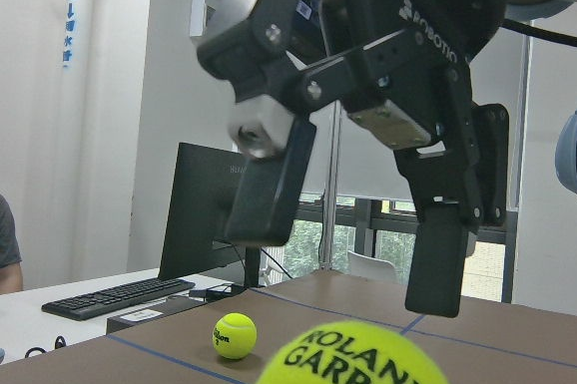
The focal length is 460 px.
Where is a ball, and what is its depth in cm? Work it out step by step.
Location: (234, 332)
Opposite edges: (234, 312), (234, 358)
Size in the image = 358 - 312 = 46 px
Physical size ≈ 6.8 cm
Depth = focal length * physical size / size in the image = 460 * 6.8 / 46 = 68.0 cm
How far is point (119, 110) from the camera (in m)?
2.422
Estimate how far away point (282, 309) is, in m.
0.999
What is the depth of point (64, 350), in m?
0.699
